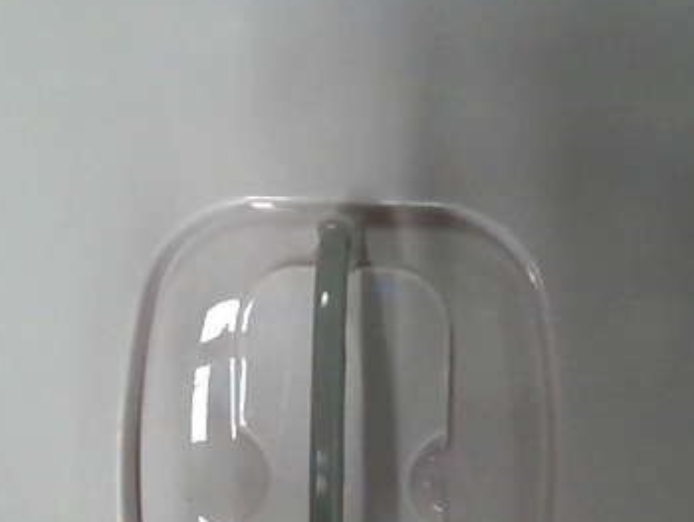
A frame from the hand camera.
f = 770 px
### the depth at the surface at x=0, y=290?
~7.9 inches

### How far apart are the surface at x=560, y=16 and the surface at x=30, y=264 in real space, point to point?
~5.8 inches

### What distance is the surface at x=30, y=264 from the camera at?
~8.0 inches

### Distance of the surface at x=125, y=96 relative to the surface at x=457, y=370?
~4.3 inches

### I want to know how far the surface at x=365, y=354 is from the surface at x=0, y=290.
~3.8 inches

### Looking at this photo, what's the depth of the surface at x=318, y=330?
~7.4 inches

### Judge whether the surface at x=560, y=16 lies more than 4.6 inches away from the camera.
Yes

